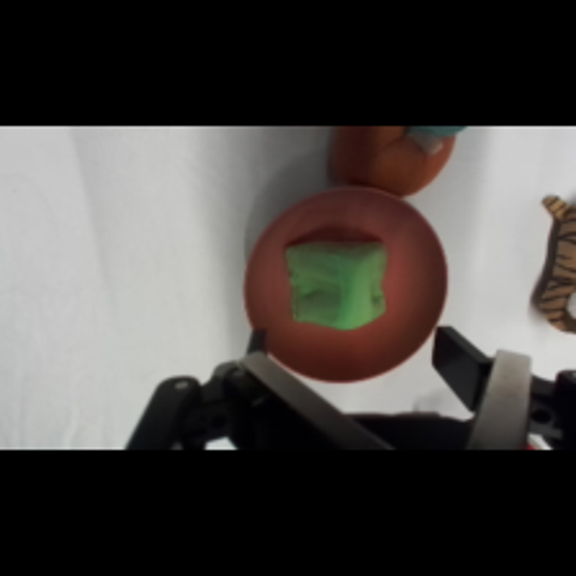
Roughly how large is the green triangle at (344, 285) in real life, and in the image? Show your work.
Physical span ≈ 8.5 cm
Opposite edges: (291, 285), (379, 285)
Span in pixels = 379 - 291 = 88 px
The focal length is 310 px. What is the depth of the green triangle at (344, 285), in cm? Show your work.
Depth = focal length × physical span / span in pixels = 310 × 8.5 / 88 = 29.9 cm
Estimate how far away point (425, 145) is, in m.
0.226
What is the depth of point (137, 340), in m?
0.338
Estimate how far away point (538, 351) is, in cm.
35.8
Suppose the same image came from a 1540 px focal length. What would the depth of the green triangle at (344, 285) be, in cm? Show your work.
Depth = focal length × physical span / span in pixels = 1540 × 8.5 / 88 = 148.8 cm
